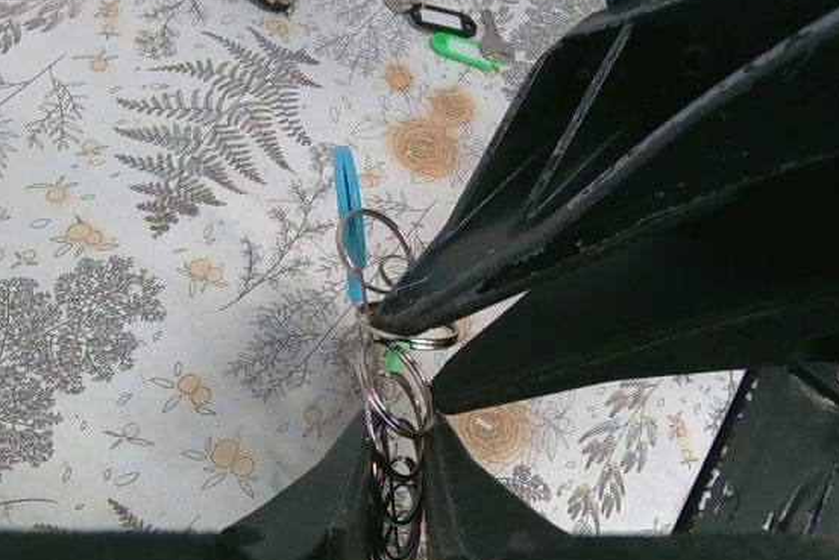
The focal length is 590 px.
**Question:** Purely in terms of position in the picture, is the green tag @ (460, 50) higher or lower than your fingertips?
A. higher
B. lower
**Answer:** A.

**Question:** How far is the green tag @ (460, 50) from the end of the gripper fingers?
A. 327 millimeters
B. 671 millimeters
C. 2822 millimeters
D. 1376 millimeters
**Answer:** A.

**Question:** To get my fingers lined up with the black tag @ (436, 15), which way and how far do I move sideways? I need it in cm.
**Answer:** 2.0 centimeters right.

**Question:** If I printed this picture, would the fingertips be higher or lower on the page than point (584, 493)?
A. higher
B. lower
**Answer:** A.

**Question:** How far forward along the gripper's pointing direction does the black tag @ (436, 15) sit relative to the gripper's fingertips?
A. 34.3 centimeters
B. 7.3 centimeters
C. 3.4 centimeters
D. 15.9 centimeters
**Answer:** A.

